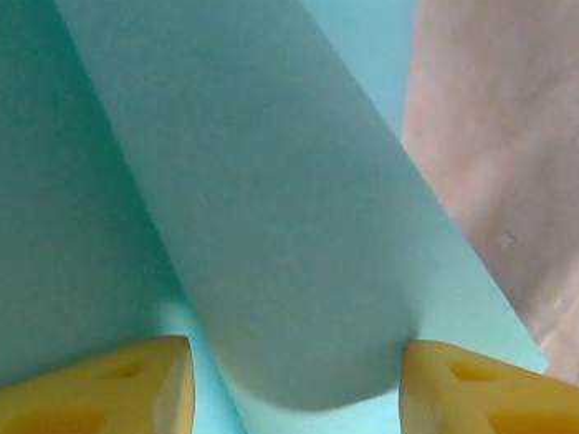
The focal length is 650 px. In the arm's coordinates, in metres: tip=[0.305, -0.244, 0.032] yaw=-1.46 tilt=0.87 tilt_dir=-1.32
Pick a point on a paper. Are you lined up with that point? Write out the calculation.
Paper: pixel (315, 252)
Spot straight below the gripper: (297, 371)
Gap right in the picture: about -0.001 m
Gap up in the picture: about 0.020 m
Picture right, in the arm's axes = (cos(yaw), sin(yaw)) = (cos(-1.46), sin(-1.46)) = (0.111, -0.994)
Picture up, in the arm's axes = (-sin(yaw), cos(yaw)) = (0.994, 0.111)
Move = gap right * picture right + gap up * picture up = -0.001 * (0.111, -0.994) + 0.020 * (0.994, 0.111) = (0.020, 0.003) m
Target = tip + move = (0.305, -0.244) + (0.020, 0.003) = (0.325, -0.241) m
Distance to move = sqrt(0.020^2 + 0.003^2) = 0.02022 m
Lined up (within 0.02 m)? 0.02022 >= 0.02, so no
